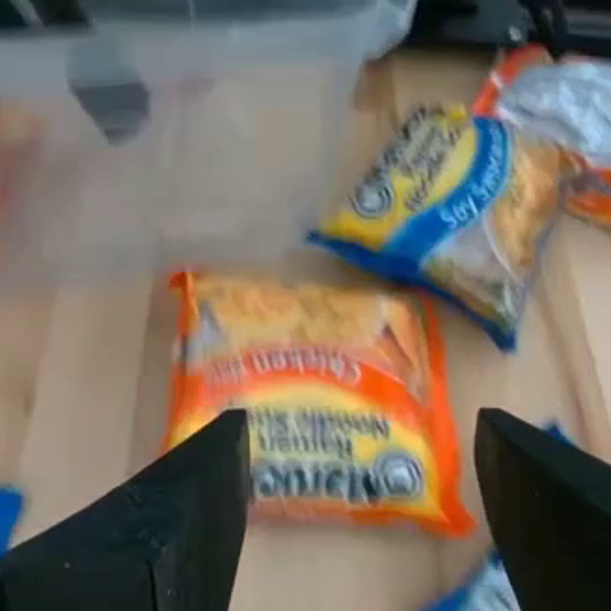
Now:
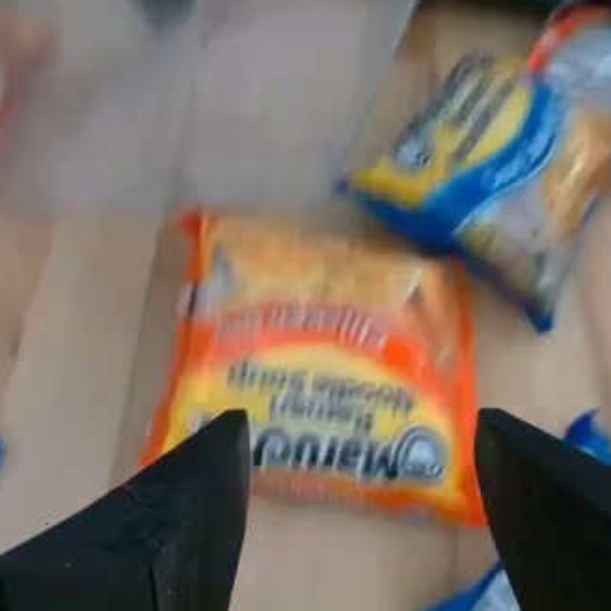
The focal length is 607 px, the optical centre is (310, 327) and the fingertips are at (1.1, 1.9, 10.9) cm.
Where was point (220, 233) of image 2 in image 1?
[205, 288]
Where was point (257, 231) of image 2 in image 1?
[238, 283]
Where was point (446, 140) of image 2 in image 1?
[403, 185]
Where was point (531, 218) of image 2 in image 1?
[487, 250]
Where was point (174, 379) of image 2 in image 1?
[171, 423]
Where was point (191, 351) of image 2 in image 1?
[185, 396]
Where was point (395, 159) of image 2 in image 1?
[359, 205]
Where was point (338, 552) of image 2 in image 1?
[332, 568]
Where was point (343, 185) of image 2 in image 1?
[314, 233]
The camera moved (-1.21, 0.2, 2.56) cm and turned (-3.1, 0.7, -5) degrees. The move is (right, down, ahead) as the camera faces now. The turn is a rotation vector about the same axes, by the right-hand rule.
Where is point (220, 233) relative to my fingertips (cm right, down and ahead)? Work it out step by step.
Match in image 1: (205, 288)
Lens distortion: small
Corrected for the turn = (205, 288) rotated by (3.1, -0.7, 5) degrees = (202, 245)
Shift in x = 202 − 220 = -18 px
Pixels from centre = 202 − 310 = -108 px
Depth = (focal length × move right − pixels from centre × move ahead) / shift = (607 × (-1.21) − (-108) × 2.56) / (-18) = (-734.47 − (-276.48)) / (-18) = -457.99 / (-18) = 25.4 cm
Right of the camera = (x − centre x) × depth / focal length = (220 − 310) × 25.4 / 607 = -3.8 cm
Down from the camera = (y − centre y) × depth / focal length = (233 − 327) × 25.4 / 607 = -3.9 cm
From the fingertips = (right, down, depth) − fingertips = (-3.8, -3.9, 25.4) − (1.1, 1.9, 10.9) = (-4.9, -5.8, 14.5) cm
Between the fingers? no
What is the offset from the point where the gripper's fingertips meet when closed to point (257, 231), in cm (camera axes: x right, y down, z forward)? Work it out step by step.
Match in image 1: (238, 283)
Lens distortion: small
Corrected for the turn = (238, 283) rotated by (3.1, -0.7, 5) degrees = (236, 243)
Shift in x = 236 − 257 = -21 px
Pixels from centre = 236 − 310 = -74 px
Depth = (focal length × move right − pixels from centre × move ahead) / shift = (607 × (-1.21) − (-74) × 2.56) / (-21) = (-734.47 − (-189.44)) / (-21) = -545.03 / (-21) = 26.0 cm
Right of the camera = (x − centre x) × depth / focal length = (257 − 310) × 26.0 / 607 = -2.3 cm
Down from the camera = (y − centre y) × depth / focal length = (231 − 327) × 26.0 / 607 = -4.1 cm
From the fingertips = (right, down, depth) − fingertips = (-2.3, -4.1, 26.0) − (1.1, 1.9, 10.9) = (-3.4, -6.0, 15.1) cm
Between the fingers? no
